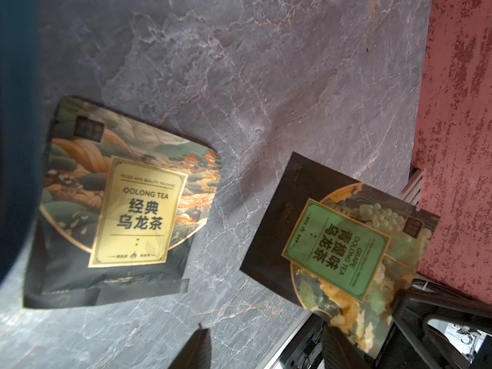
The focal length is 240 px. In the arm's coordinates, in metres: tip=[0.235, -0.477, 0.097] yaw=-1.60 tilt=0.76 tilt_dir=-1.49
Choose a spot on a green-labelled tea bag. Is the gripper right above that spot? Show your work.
Green-labelled tea bag: at (337, 244)
Where the gripper would land: (181, 253)
Gap right in the picture: about 0.060 m
Gap up in the picture: about 0.014 m
Picture right, in the arm's axes = (cos(yaw), sin(yaw)) = (cos(-1.60), sin(-1.60)) = (-0.029, -1.000)
Picture up, in the arm's axes = (-sin(yaw), cos(yaw)) = (1.000, -0.029)
Move = gap right * picture right + gap up * picture up = 0.060 * (-0.029, -1.000) + 0.014 * (1.000, -0.029) = (0.012, -0.060) m
Target = tip + move = (0.235, -0.477) + (0.012, -0.060) = (0.247, -0.537) m
Distance to move = sqrt(0.012^2 + (-0.060)^2) = 0.061 m
Lined up (within 0.02 m)? 0.061 >= 0.02, so no
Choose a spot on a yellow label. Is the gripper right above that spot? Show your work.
Yellow label: at (122, 214)
Where the gripper would land: (181, 253)
Gap right in the picture: about -0.026 m
Gap up in the picture: about 0.034 m
Picture right, in the arm's axes = (cos(yaw), sin(yaw)) = (cos(-1.60), sin(-1.60)) = (-0.029, -1.000)
Picture up, in the arm's axes = (-sin(yaw), cos(yaw)) = (1.000, -0.029)
Move = gap right * picture right + gap up * picture up = -0.026 * (-0.029, -1.000) + 0.034 * (1.000, -0.029) = (0.035, 0.025) m
Target = tip + move = (0.235, -0.477) + (0.035, 0.025) = (0.270, -0.452) m
Distance to move = sqrt(0.035^2 + 0.025^2) = 0.043 m
Lined up (within 0.02 m)? 0.043 >= 0.02, so no
